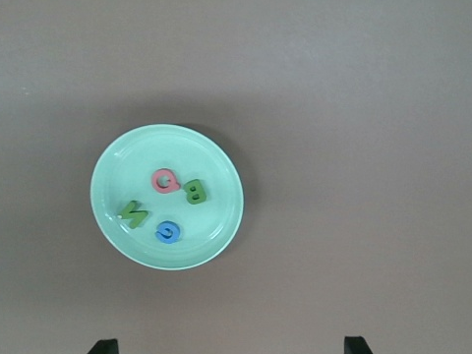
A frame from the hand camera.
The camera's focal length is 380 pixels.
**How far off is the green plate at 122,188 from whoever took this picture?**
about 51.2 cm

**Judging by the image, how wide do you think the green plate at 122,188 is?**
about 19.7 cm

